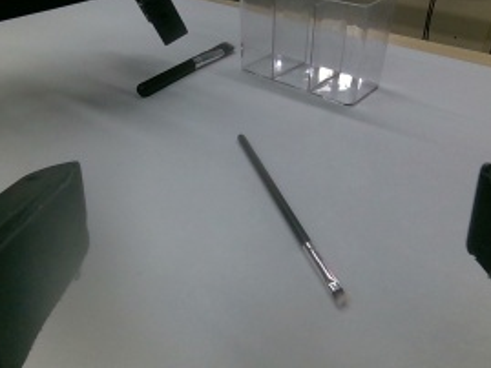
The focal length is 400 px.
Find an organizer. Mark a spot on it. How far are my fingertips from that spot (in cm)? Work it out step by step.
Where the fingertips would meet: at (271, 171), depth ~ 11.2 cm
Organizer: at (316, 4), depth ~ 31.2 cm
Ahead = object depth - fingertip depth = 31.2 - 11.2 = 20.0 cm
Right of the fingertips ~ 5.2 cm
Down from the fingertips ~ -12.0 cm
Distance = sqrt(ahead**2 + right**2 + down**2) = sqrt(20.0**2 + 5.2**2 + (-12.0)**2) = 23.9 cm
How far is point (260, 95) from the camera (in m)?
0.36
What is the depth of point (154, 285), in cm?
19.2
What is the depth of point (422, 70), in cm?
39.7
